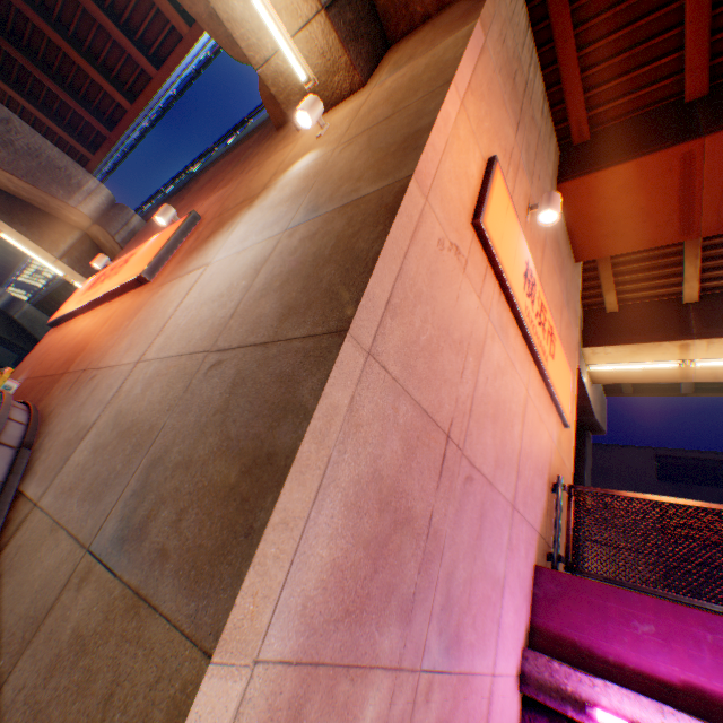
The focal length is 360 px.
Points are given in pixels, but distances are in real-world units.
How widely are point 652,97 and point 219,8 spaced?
25.3 ft

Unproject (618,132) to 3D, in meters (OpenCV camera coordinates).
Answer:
(5.00, -4.45, 7.03)

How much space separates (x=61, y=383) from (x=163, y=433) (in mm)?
4330

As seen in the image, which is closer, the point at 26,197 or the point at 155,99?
the point at 155,99

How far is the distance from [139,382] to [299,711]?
3015 mm

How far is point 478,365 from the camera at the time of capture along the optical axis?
3.49 meters

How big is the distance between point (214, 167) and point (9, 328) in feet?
93.8

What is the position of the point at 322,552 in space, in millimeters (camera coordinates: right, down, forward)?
(-191, 940, 1775)

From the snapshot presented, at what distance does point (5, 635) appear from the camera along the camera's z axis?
2234mm

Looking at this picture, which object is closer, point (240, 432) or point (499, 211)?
point (240, 432)

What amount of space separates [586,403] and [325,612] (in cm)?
1238

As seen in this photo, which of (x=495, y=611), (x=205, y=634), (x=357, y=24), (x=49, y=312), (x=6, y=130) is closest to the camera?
(x=205, y=634)

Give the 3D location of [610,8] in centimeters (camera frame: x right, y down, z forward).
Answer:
(423, -599, 614)

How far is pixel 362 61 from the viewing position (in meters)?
5.39

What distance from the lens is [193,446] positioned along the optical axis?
2.25 metres

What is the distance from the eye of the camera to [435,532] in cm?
265

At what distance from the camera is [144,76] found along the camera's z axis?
997 centimetres

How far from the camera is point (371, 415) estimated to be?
7.02ft

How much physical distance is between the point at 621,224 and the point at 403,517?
807 cm

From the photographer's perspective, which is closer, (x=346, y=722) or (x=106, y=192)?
(x=346, y=722)

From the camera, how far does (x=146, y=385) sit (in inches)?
133

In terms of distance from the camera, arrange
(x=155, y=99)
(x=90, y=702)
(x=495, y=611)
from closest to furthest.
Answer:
1. (x=90, y=702)
2. (x=495, y=611)
3. (x=155, y=99)

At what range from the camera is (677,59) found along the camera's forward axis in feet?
20.8
